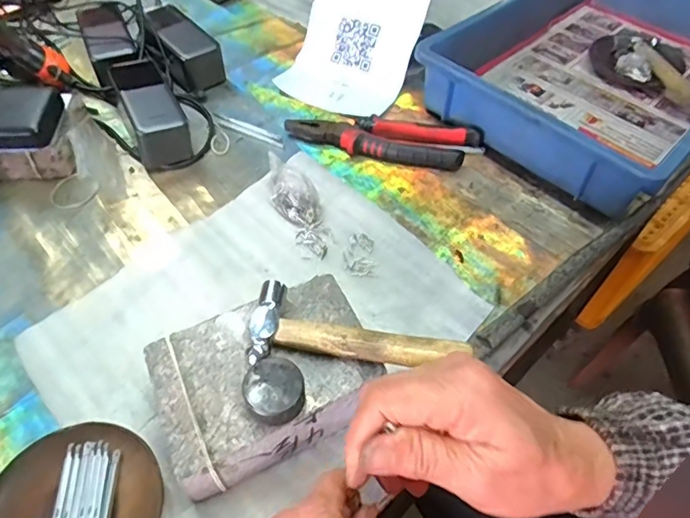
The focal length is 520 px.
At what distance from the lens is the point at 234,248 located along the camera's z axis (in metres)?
0.487

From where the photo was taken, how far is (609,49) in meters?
0.740

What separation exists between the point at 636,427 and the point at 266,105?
1.744ft

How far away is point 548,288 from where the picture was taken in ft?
1.510

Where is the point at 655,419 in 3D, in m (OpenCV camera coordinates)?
(0.157, 0.081, 0.261)

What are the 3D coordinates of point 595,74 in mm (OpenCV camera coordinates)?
(343, -252, 706)

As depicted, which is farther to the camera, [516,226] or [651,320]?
[651,320]

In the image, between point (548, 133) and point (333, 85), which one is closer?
point (548, 133)

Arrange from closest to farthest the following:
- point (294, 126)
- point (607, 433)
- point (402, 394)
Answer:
1. point (402, 394)
2. point (607, 433)
3. point (294, 126)

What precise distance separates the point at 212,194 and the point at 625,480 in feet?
1.432

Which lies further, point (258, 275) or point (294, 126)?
point (294, 126)

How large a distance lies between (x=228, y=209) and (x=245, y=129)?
13.3 cm

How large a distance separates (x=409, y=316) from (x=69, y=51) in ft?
1.872

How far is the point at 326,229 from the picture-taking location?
1.684 ft

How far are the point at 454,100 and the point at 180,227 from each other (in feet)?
1.083

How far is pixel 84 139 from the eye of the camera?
0.521 metres

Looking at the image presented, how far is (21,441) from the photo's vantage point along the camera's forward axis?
376 millimetres

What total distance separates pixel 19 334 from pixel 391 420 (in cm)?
35.6

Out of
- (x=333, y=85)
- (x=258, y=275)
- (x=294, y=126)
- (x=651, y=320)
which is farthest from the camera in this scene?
(x=651, y=320)

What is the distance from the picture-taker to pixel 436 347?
34.9 centimetres

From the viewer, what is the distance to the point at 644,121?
0.635 metres

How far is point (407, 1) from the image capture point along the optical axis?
64.4cm

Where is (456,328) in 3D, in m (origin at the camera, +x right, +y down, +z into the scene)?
(0.095, 0.059, 0.442)
